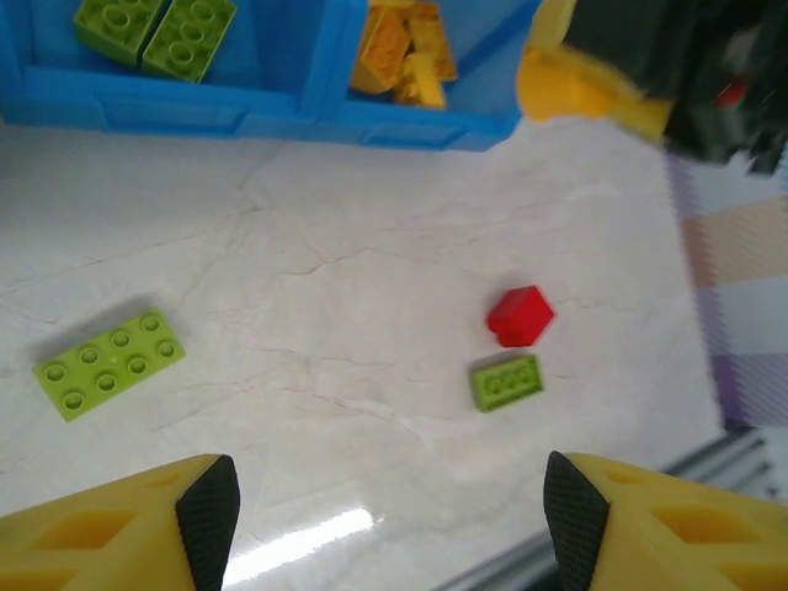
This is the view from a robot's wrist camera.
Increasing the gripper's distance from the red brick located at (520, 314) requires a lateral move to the left.
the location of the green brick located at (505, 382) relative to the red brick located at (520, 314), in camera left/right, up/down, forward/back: 0.009 m to the left, 0.053 m down and 0.009 m forward
